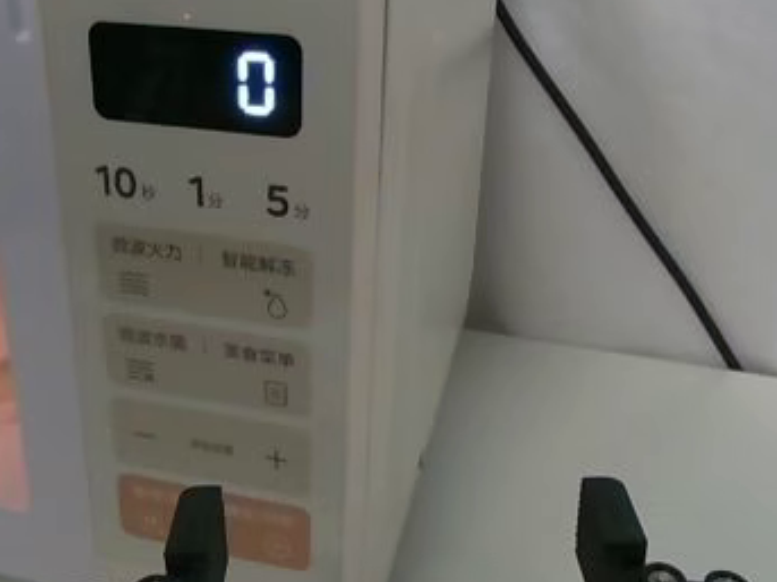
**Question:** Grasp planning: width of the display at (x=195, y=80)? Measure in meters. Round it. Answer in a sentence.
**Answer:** In reality, the display at (x=195, y=80) is 0.02 meters wide.

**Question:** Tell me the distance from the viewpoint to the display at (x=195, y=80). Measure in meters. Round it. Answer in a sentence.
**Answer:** The range from the camera to the display at (x=195, y=80) is 0.21 meters.

